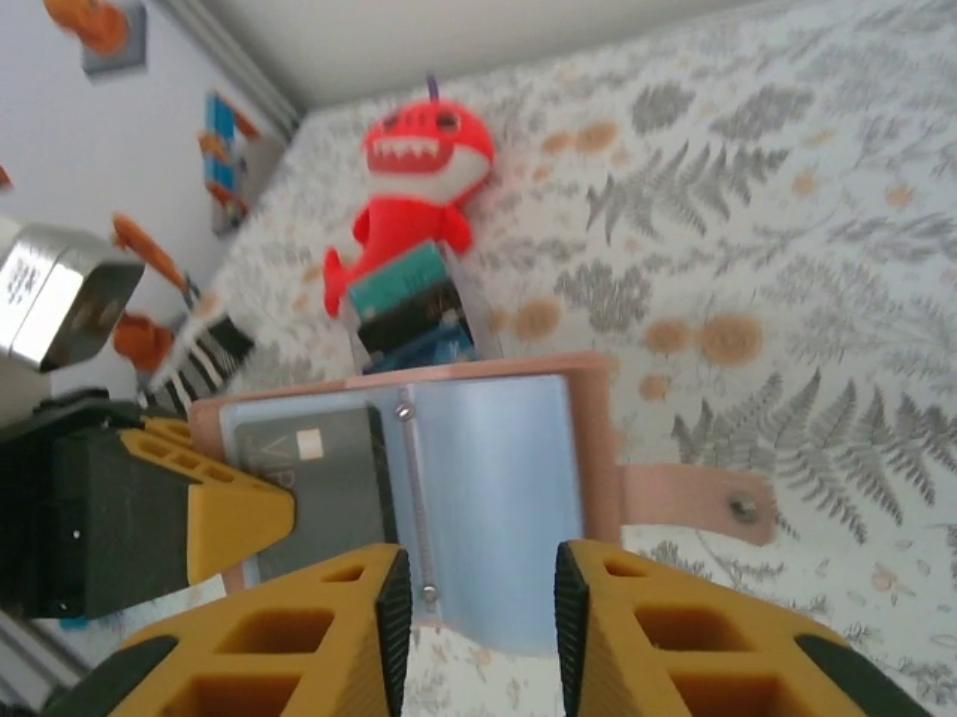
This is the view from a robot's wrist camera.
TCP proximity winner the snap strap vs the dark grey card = The snap strap
